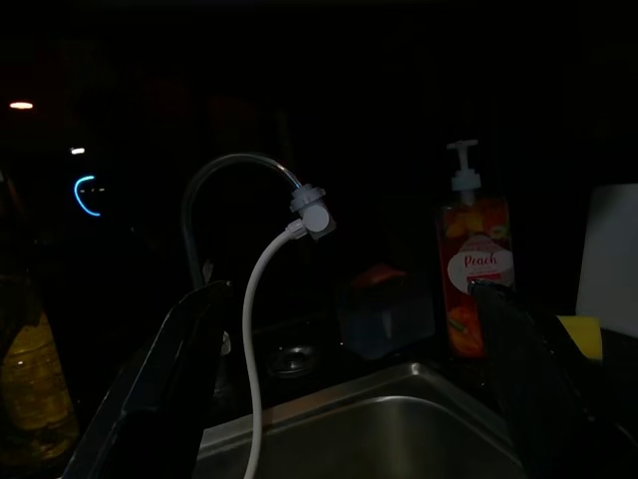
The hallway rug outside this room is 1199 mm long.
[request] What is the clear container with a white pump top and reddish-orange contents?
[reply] It is a pump bottle of liquid soap with a peach label.
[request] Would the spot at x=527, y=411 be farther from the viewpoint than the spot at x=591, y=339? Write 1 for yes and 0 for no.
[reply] 0
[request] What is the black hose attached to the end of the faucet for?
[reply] The hose is white, not black.
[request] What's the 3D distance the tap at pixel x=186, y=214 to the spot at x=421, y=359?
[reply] about 14.1 inches
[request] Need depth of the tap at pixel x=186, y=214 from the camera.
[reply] about 18.6 inches
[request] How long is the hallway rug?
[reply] The hallway rug is 1199 mm long.
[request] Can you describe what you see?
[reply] In a dark kitchen, my gripper's two black fingers point toward a metal sink with a curved faucet that has a white hose attached, with a pump bottle of peach soap and other items around it.
